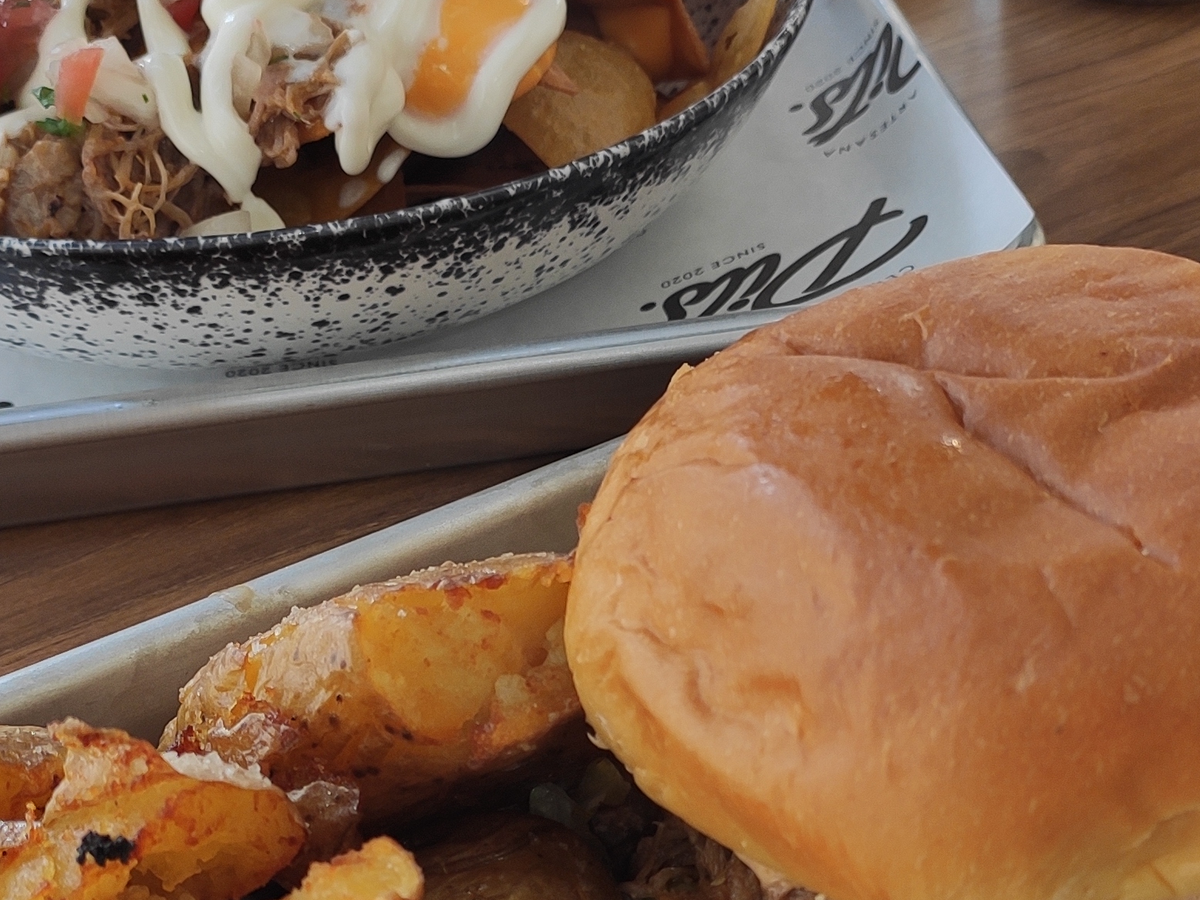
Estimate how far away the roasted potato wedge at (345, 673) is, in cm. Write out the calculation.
Endpoints: (163, 746), (564, 637)
Physical size ≈ 5.5 cm
Size in pixels = √((564 - 163)² + (746 - 637)²) = 416 px
Focal length ≈ 2220 px
Distance = focal length · physical size / size in pixels = 2220 · 5.5 / 416 = 29.4 cm
